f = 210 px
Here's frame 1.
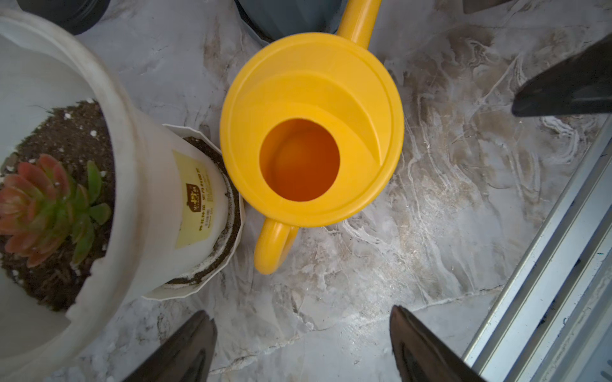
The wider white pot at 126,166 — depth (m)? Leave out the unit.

0.089

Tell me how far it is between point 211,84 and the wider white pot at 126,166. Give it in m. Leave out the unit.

0.184

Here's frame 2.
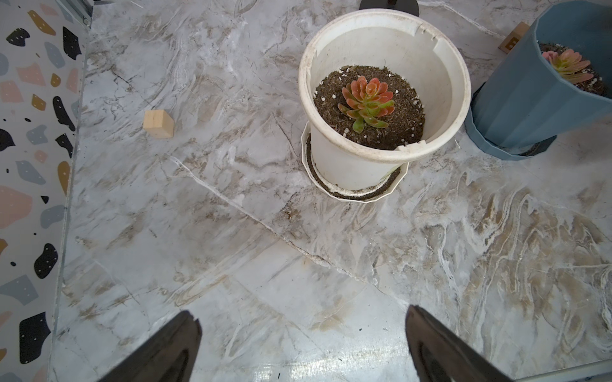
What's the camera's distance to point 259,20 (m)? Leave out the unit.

0.412

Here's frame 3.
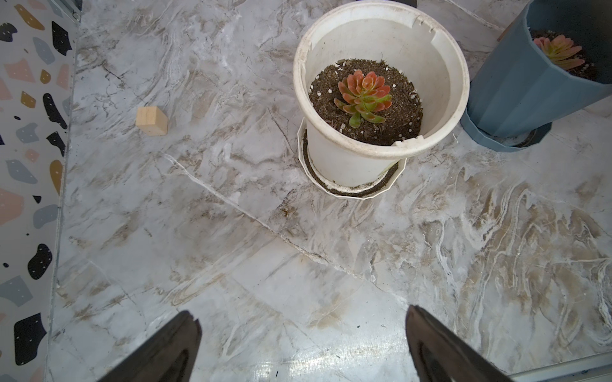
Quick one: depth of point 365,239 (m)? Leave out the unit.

0.305

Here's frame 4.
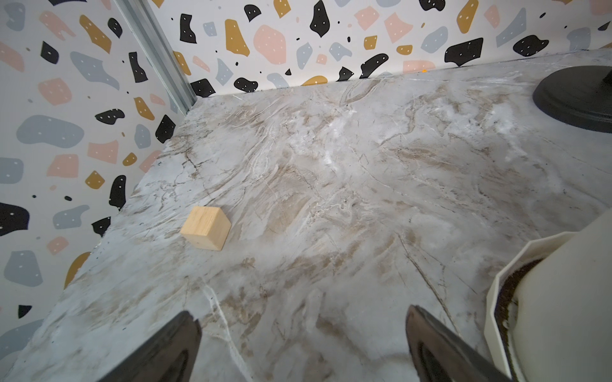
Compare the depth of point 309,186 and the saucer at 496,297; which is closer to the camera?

saucer at 496,297

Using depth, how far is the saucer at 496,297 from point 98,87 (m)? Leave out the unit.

0.492

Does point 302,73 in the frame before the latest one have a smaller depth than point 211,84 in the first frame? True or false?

true

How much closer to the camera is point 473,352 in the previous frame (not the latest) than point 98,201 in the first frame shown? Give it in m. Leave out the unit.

0.073

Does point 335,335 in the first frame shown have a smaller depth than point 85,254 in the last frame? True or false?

true

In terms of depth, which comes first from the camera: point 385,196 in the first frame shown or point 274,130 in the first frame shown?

point 274,130 in the first frame shown

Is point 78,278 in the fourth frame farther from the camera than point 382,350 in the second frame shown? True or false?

false

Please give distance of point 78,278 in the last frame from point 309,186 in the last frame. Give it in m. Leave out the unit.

0.258

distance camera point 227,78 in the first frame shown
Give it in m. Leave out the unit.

0.236

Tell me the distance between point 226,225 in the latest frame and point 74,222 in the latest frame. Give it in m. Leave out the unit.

0.216

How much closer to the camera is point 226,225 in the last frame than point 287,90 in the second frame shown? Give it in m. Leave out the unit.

0.150

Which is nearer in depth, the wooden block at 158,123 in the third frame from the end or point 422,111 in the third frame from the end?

point 422,111 in the third frame from the end

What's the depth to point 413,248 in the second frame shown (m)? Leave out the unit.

0.305

